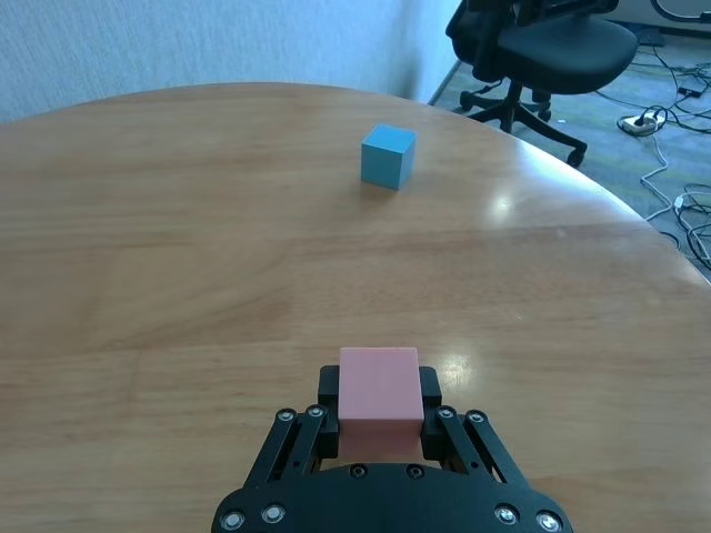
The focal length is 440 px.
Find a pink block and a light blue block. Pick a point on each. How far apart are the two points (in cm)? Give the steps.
Pink block: at (381, 415), depth ≈ 14.6 cm
Light blue block: at (389, 144), depth ≈ 29.3 cm
Gap across the image ≈ 13.4 cm
Depth gap = 29.3 − 14.6 = 14.7 cm
Distance = √(gap across the image² + depth gap²) = √(13.4² + 14.7²) = 19.9 cm
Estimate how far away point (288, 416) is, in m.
0.144
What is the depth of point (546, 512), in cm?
9.5
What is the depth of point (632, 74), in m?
2.302
